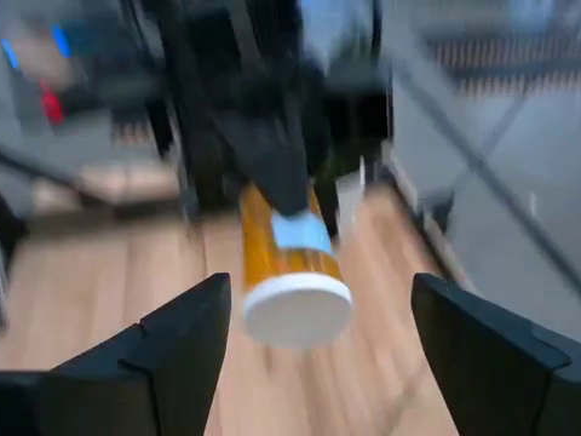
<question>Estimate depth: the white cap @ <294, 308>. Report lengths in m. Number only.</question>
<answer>0.15</answer>
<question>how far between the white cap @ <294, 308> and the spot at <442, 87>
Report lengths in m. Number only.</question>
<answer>2.89</answer>
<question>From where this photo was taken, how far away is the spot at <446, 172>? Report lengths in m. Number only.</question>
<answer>2.14</answer>
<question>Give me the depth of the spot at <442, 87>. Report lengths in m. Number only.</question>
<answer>2.68</answer>
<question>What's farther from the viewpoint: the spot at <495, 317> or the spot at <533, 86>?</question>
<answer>spot at <533, 86></answer>
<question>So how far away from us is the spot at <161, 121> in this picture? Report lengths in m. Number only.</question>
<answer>0.26</answer>
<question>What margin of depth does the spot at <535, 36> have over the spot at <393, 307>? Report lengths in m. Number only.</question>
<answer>2.56</answer>
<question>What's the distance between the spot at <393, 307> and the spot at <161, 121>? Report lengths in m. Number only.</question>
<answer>0.47</answer>
